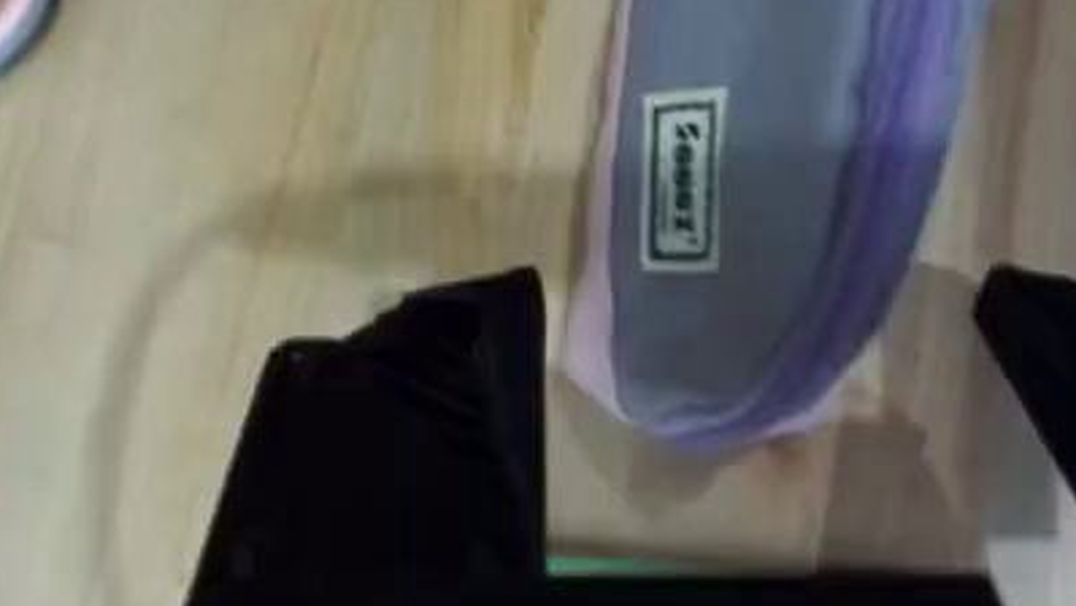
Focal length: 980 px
What is the longest measurement of the sewn white label?
About 4 cm, I think.
At what distance from the camera does the sewn white label appear?
Around 22 cm.
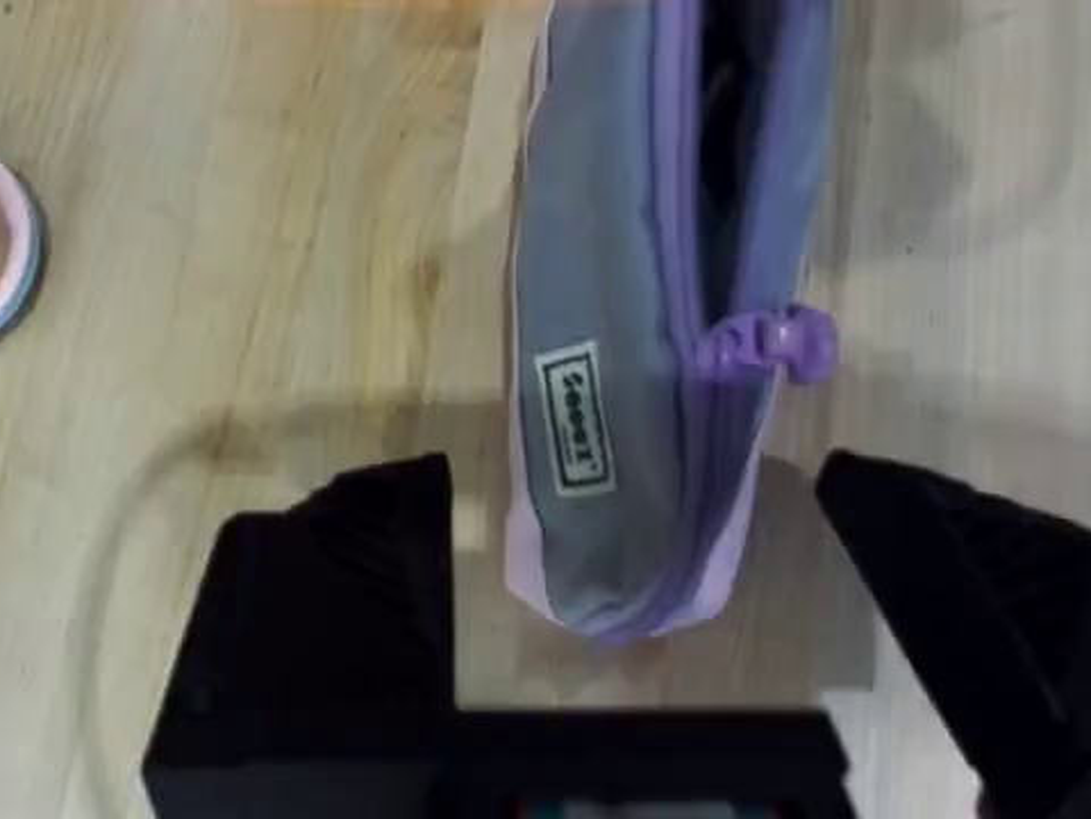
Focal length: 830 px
At what distance from the camera does the sewn white label appear?
Around 22 cm.
